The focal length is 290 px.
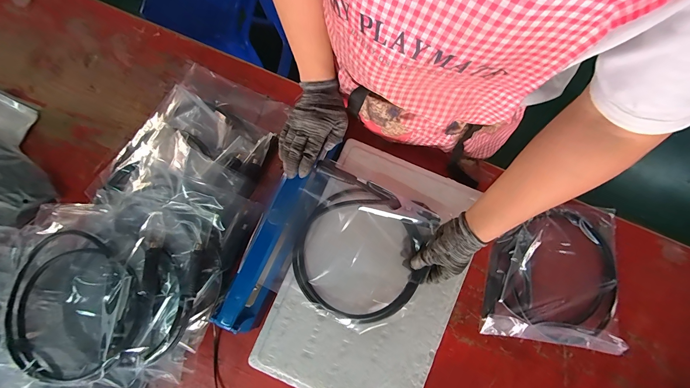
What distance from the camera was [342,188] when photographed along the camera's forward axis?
513 mm

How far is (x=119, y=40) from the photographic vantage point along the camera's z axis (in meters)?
0.625

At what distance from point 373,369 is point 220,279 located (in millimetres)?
301

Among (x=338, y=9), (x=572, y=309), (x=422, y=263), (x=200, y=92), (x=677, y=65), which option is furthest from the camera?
(x=200, y=92)

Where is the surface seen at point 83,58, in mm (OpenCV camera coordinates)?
(-555, -288, 620)

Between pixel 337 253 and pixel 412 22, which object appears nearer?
pixel 412 22

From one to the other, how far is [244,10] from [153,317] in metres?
0.853

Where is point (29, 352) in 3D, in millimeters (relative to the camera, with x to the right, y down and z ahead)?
(-527, 264, 487)

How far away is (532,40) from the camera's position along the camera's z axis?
0.733 feet

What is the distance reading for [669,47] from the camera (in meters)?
0.199

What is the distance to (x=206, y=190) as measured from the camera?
1.717ft

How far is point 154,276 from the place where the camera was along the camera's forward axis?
49.5 cm

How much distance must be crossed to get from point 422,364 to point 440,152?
37.7 cm

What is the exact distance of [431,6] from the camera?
0.224m

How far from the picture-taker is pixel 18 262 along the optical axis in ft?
1.709

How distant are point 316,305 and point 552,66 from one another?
43.9 cm

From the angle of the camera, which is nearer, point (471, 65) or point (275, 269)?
point (471, 65)

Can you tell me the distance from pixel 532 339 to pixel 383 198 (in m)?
0.369

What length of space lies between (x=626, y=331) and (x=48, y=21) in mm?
1309

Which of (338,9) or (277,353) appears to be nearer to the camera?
(338,9)

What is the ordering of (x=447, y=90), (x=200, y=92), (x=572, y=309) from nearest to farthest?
(x=447, y=90) < (x=572, y=309) < (x=200, y=92)

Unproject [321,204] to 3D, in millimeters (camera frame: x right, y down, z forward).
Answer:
(-41, 18, 517)

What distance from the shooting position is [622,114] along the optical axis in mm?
265
